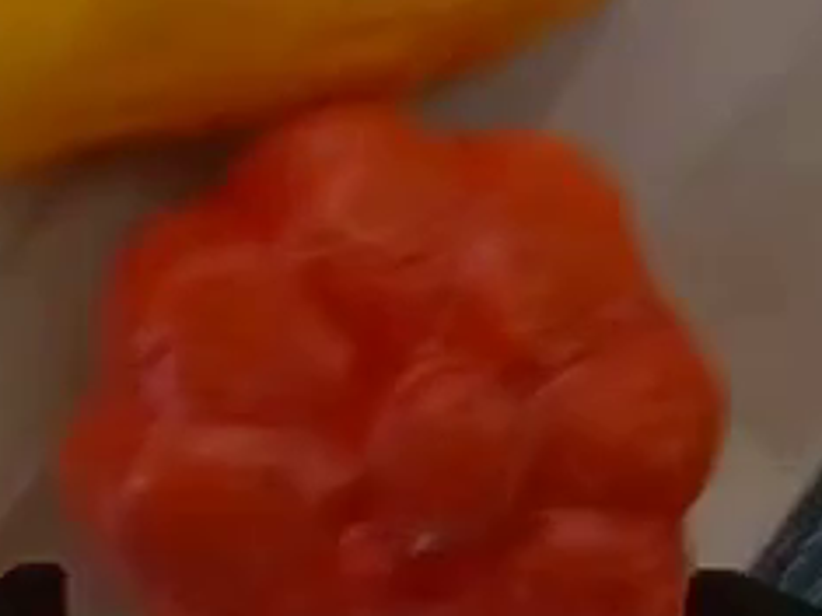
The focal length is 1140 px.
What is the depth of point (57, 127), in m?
0.118
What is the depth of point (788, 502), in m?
0.177
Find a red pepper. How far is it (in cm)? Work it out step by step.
Position in the image: (390, 456)
Endpoints: (104, 356), (680, 516)
Apparent size = √((680 − 104)² + (516 − 356)²) = 598 px
Actual size ≈ 6.0 cm
Depth = focal length × actual size / apparent size = 1140 × 6.0 / 598 = 11.4 cm
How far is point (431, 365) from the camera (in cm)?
10.7
